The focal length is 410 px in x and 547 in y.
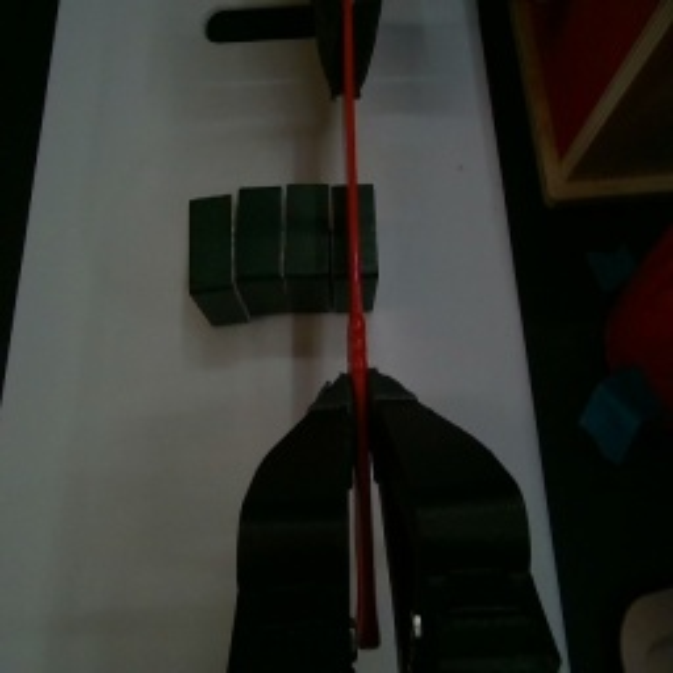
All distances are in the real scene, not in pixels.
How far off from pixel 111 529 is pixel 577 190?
0.282m

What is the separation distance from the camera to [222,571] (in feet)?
0.635

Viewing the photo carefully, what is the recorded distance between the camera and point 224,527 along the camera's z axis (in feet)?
0.650

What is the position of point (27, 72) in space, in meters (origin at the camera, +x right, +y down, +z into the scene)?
(-0.198, -0.126, 0.259)

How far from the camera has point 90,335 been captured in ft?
0.722

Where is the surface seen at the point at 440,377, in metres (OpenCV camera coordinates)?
(0.053, 0.016, 0.216)

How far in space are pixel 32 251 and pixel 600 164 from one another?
0.318 metres

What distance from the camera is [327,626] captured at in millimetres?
67

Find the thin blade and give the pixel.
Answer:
[350, 214]

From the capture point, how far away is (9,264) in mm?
229

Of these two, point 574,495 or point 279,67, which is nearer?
point 574,495

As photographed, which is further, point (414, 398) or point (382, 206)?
point (382, 206)

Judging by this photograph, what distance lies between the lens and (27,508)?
7.86 inches

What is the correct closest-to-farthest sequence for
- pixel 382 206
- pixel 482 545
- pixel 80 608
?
pixel 482 545, pixel 80 608, pixel 382 206

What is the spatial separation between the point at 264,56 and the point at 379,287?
0.139 m

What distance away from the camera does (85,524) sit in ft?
0.650

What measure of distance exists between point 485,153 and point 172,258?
0.621 ft

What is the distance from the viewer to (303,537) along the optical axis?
0.233ft
